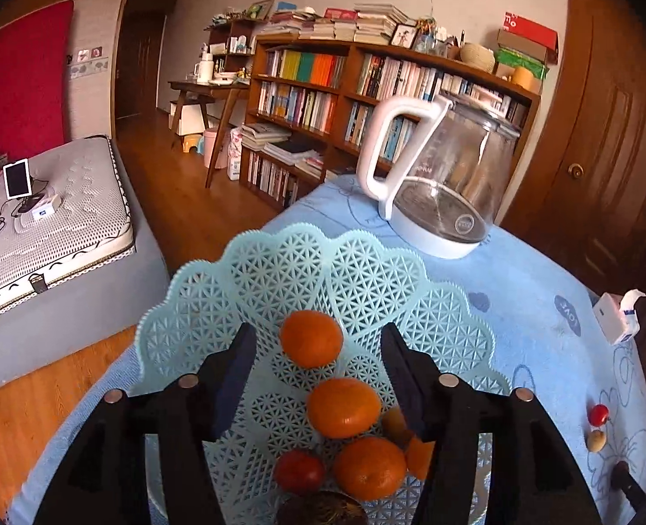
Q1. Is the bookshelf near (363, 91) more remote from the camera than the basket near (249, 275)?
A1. Yes

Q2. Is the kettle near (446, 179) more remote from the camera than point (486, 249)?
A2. No

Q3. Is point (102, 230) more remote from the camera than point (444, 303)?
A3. Yes

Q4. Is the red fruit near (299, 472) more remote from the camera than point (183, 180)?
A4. No

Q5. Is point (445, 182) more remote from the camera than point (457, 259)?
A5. No

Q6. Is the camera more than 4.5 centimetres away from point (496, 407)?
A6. Yes

